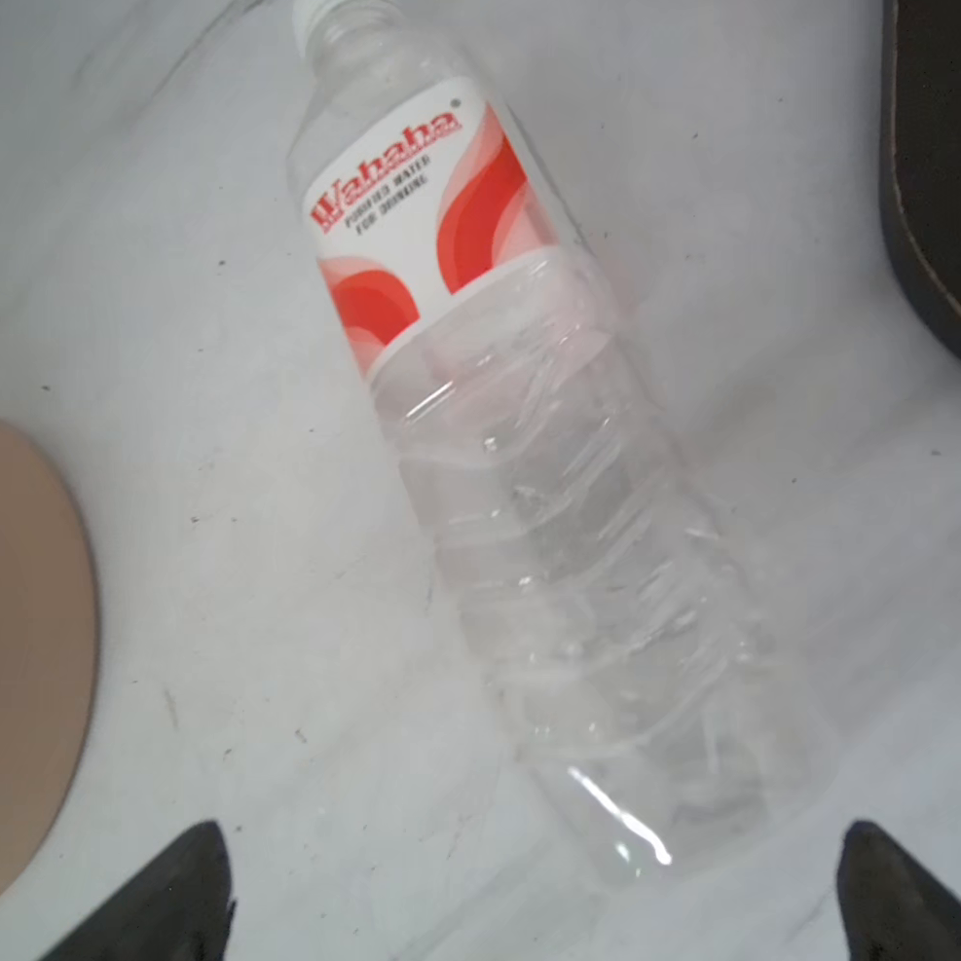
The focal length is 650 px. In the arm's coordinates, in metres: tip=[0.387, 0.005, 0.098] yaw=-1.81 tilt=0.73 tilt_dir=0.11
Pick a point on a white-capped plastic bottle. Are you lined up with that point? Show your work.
White-capped plastic bottle: pixel (398, 118)
Spot straight below the gripper: (629, 760)
Offset right in the image: about -0.041 m
Offset up in the image: about 0.138 m
Image right, in the arm's axes = (cos(yaw), sin(yaw)) = (cos(-1.81), sin(-1.81)) = (-0.237, -0.972)
Image up, in the arm's axes = (-sin(yaw), cos(yaw)) = (0.972, -0.237)
Move = offset right * image right + offset up * image up = -0.041 * (-0.237, -0.972) + 0.138 * (0.972, -0.237) = (0.144, 0.007) m
Target = tip + move = (0.387, 0.005) + (0.144, 0.007) = (0.531, 0.012) m
Length of the move = sqrt(0.144^2 + 0.007^2) = 0.144 m
Lined up (within 0.02 m)? 0.144 >= 0.02, so no
